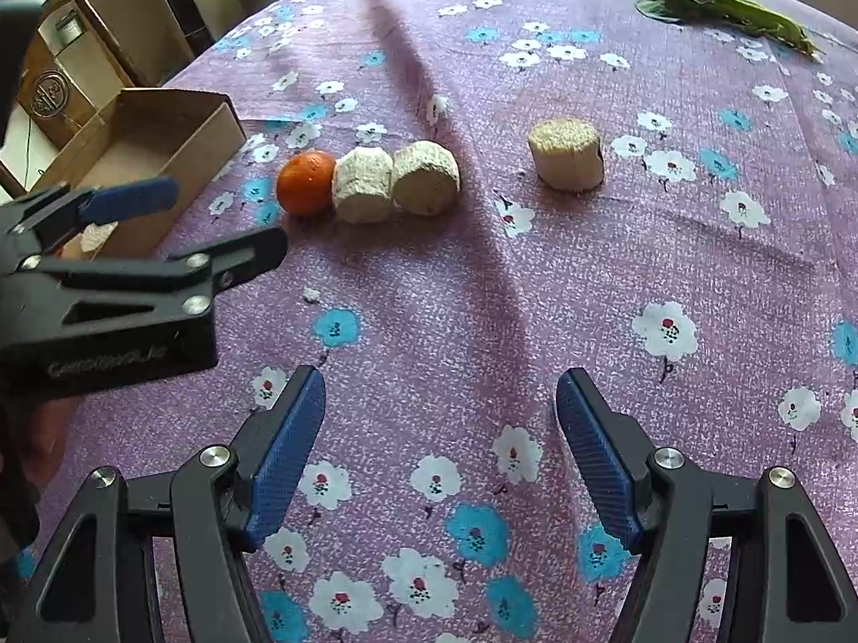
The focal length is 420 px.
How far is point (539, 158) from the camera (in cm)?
18.2
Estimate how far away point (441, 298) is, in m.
0.17
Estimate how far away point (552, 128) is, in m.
0.18
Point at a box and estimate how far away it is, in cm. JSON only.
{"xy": [151, 131], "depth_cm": 30.1}
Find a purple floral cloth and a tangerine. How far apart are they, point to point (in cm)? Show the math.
Purple floral cloth: pixel (769, 282), depth ≈ 14.0 cm
Tangerine: pixel (303, 187), depth ≈ 19.1 cm
Gap in the image plane ≈ 21.3 cm
Depth gap = 19.1 - 14.0 = 5.1 cm
Total distance = √(gap in the image plane² + depth gap²) = √(21.3² + 5.1²) = 21.9 cm
